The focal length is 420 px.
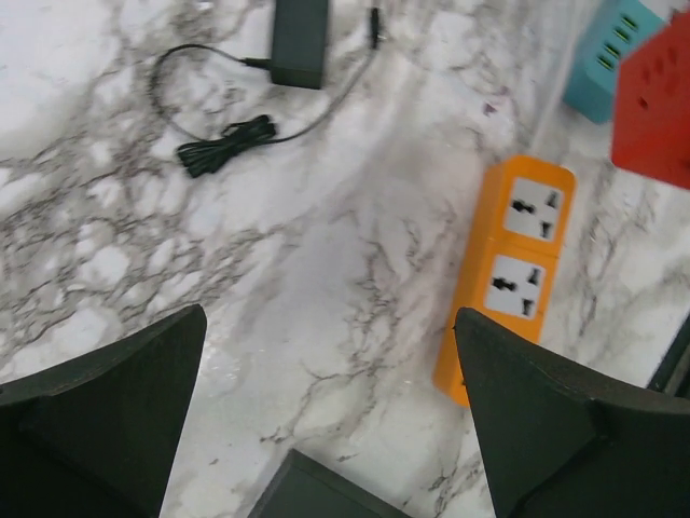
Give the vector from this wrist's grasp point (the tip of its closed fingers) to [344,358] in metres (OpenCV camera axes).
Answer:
(0.004, 0.043, 0.129)

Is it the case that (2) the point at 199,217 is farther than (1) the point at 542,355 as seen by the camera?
Yes

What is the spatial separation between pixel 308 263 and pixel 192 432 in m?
0.13

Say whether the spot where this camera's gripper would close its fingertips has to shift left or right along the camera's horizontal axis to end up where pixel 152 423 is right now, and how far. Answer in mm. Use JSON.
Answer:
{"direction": "left", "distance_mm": 44}

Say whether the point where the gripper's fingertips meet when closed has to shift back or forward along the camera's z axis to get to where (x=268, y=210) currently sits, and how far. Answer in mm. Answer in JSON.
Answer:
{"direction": "forward", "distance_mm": 122}

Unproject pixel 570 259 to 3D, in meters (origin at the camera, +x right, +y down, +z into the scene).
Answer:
(0.157, -0.003, 0.297)

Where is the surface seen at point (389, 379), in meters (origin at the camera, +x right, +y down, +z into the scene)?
(0.027, 0.077, 0.282)

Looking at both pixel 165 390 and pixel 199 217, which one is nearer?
pixel 165 390

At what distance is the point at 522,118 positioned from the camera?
0.29m

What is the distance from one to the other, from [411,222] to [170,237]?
15.5 cm

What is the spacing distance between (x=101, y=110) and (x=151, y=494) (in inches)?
9.33

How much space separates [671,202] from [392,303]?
221mm

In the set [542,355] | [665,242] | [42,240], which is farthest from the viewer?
[665,242]

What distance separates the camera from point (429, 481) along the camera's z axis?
0.29 metres

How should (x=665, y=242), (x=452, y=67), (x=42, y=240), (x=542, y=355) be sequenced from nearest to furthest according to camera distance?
(x=542, y=355) < (x=42, y=240) < (x=452, y=67) < (x=665, y=242)

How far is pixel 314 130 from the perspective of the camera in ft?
0.90

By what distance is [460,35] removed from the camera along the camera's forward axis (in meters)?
0.28

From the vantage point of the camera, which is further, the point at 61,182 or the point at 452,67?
the point at 452,67

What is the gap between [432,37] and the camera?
0.28 meters

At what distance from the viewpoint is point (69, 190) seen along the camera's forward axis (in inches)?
10.08

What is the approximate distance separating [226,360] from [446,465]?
16.5 cm

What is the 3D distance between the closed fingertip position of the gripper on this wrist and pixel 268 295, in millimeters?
130

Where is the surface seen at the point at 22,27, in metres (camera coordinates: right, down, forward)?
(-0.196, -0.142, 0.252)

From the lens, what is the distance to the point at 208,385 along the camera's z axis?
0.878ft

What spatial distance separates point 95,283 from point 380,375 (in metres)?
0.19

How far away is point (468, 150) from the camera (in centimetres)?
28.7

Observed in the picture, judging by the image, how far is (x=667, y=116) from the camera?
0.17m
